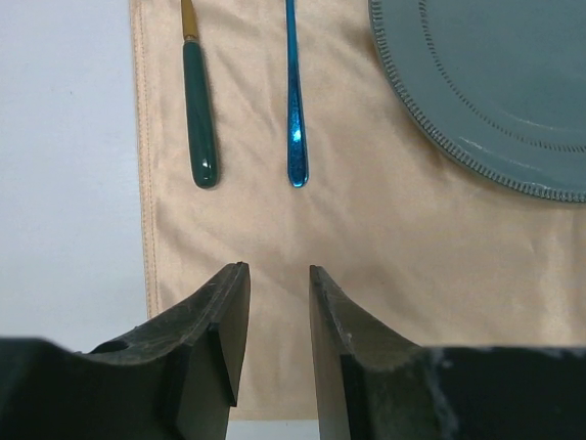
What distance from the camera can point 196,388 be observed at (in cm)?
7.1

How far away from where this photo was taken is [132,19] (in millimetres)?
231

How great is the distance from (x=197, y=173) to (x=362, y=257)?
0.103 meters

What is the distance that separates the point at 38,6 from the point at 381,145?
0.717 ft

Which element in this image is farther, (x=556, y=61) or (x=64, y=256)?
(x=64, y=256)

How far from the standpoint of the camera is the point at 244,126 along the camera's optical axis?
0.745 ft

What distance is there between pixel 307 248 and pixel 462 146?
9.7 cm

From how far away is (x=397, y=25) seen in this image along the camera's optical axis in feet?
0.687

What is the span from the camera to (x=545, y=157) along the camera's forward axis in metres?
0.206

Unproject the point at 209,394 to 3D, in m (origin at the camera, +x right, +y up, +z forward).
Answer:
(-0.017, -0.036, 0.081)

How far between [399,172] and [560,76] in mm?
97

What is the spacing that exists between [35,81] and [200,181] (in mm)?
121

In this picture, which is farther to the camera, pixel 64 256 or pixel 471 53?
pixel 64 256

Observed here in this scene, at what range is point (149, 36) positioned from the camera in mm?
230

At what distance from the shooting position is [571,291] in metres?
0.218

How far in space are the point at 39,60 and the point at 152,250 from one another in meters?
0.132

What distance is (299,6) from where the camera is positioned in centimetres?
22.5

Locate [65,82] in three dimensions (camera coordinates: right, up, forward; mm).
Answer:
(-135, 81, 235)

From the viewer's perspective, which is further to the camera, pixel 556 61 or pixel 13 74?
pixel 13 74

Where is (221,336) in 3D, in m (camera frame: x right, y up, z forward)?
(-0.016, -0.027, 0.091)

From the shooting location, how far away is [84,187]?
23.5cm
